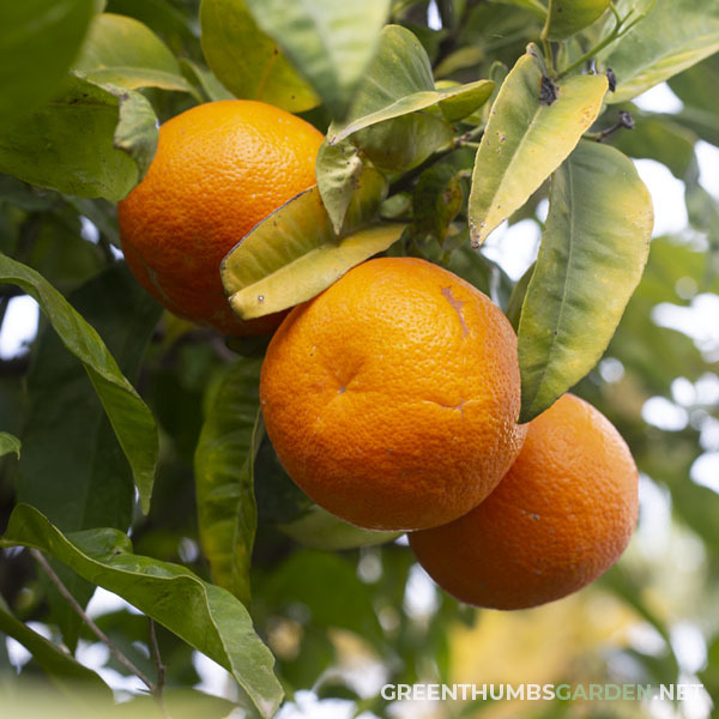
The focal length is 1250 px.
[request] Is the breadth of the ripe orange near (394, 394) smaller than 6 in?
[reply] Yes
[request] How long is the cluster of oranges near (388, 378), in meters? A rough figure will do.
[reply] Approximately 0.18 m
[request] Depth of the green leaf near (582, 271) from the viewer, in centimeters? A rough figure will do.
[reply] Approximately 35 cm
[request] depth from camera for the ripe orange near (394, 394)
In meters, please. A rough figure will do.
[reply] Approximately 0.34 m
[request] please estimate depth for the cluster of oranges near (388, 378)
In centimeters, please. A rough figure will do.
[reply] Approximately 34 cm
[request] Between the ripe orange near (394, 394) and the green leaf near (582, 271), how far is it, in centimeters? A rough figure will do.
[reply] Approximately 6 cm
